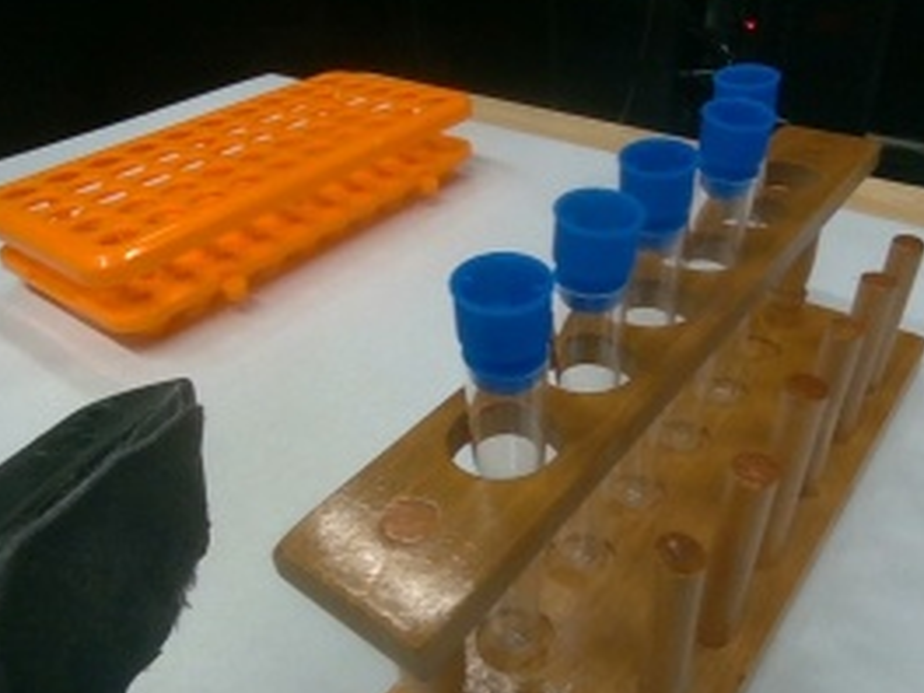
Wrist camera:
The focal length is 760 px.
the blue cap @ [498, 281] - width (millimeters): 16
far object the blue cap @ [498, 281] vs the orange rack: orange rack
object length the blue cap @ [498, 281] (millimeters): 23
Euclidean distance the blue cap @ [498, 281] to the orange rack @ [145, 232] (millimeters): 245
